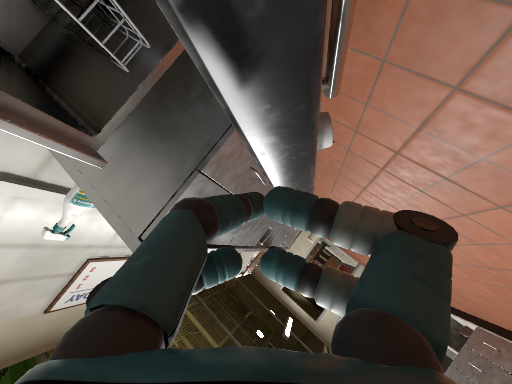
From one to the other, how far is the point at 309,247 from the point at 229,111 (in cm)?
688.6

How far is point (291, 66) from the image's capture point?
90mm

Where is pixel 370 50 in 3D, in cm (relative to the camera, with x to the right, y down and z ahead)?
(33.6, -41.6, 62.5)

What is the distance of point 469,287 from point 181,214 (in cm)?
256.1

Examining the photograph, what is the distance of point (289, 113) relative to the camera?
0.121m

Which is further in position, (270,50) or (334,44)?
(334,44)

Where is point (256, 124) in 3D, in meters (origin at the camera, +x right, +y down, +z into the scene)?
(0.000, -0.041, 0.128)

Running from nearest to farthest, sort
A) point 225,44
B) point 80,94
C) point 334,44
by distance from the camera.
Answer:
point 225,44, point 334,44, point 80,94

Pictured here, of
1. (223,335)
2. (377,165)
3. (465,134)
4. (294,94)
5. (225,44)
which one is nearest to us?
(225,44)

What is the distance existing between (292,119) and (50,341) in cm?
234.4

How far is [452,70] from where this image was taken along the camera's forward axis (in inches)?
20.78

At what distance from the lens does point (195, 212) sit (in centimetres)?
7.3

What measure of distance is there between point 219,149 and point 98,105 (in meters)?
0.296

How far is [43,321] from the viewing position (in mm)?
1370

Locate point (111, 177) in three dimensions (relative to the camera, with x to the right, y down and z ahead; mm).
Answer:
(-428, -43, 629)

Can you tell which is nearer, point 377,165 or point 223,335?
point 377,165

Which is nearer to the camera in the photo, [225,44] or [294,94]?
[225,44]

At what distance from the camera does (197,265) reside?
0.060 metres

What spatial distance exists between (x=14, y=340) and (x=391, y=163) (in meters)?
2.362

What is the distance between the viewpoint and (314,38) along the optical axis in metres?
0.079

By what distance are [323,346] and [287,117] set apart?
9.914m

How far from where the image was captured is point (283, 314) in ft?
39.712

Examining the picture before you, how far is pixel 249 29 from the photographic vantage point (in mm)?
74
